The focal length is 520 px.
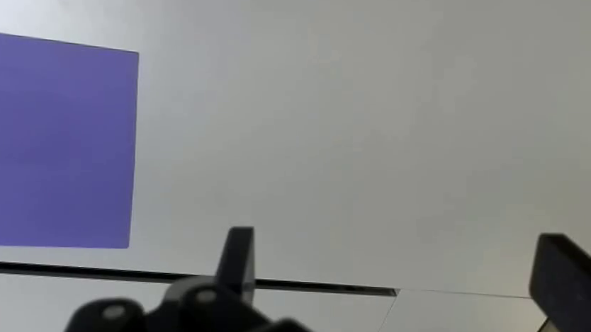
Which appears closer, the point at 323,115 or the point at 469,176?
the point at 323,115

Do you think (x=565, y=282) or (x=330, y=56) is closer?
(x=565, y=282)

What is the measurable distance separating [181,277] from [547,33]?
56.9cm

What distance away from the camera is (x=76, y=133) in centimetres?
57.5

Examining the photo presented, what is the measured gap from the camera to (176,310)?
0.112 meters

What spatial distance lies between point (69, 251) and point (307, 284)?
339 millimetres

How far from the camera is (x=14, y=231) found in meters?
0.621

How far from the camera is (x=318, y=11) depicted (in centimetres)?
56.2

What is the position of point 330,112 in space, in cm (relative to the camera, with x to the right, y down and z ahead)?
(4.2, -6.4, 62.9)

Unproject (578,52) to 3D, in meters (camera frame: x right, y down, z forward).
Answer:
(0.357, -0.144, 0.661)

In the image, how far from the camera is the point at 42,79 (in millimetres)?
538

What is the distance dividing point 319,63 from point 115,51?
0.716 feet

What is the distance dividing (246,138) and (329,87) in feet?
0.376

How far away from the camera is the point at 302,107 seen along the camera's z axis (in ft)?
2.028

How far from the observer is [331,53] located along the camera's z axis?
59.0 centimetres

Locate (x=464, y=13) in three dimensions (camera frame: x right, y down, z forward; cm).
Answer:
(19.2, -17.4, 59.8)

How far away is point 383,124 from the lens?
65.4cm

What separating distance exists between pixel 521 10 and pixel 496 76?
0.082 metres

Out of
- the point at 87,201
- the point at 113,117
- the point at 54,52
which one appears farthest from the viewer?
the point at 87,201

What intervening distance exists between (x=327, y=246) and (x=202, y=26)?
35.7 cm

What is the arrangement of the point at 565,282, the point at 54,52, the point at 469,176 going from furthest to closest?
the point at 469,176 → the point at 54,52 → the point at 565,282

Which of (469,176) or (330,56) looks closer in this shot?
(330,56)

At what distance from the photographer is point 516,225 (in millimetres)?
809
